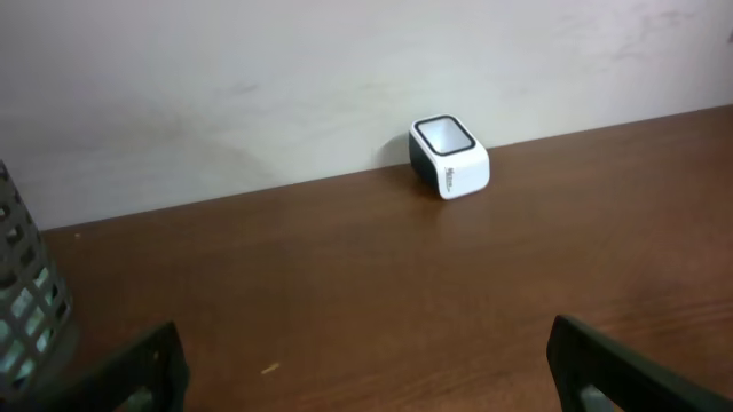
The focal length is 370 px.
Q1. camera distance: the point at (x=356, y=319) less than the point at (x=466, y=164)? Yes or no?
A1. yes

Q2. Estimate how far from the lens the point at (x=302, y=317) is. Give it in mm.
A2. Roughly 405 mm from the viewpoint.

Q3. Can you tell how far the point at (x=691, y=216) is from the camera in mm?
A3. It's roughly 481 mm from the lens.

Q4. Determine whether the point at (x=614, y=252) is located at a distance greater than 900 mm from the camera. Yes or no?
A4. no

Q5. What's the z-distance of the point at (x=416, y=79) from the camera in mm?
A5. Close to 613 mm.

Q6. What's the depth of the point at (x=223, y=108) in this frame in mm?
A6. Looks like 578 mm.

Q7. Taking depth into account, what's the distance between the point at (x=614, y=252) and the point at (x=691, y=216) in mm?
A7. Best guess: 141 mm.

